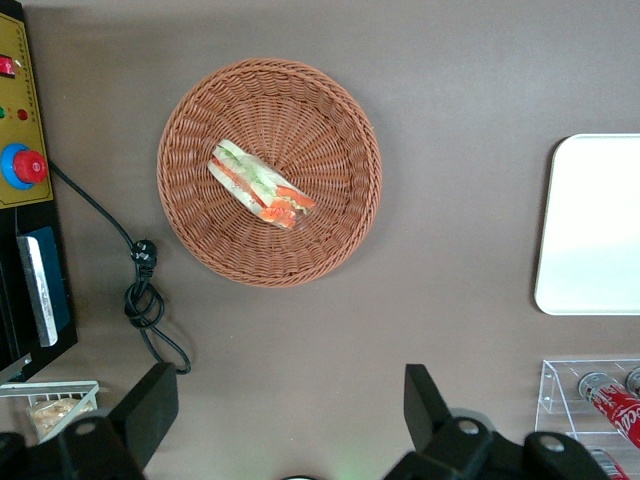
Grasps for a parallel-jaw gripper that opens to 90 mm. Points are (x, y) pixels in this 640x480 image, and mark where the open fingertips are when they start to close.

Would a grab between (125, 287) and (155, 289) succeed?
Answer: Yes

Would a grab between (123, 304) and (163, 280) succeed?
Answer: No

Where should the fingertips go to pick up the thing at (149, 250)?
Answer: [[117, 291], [168, 293]]

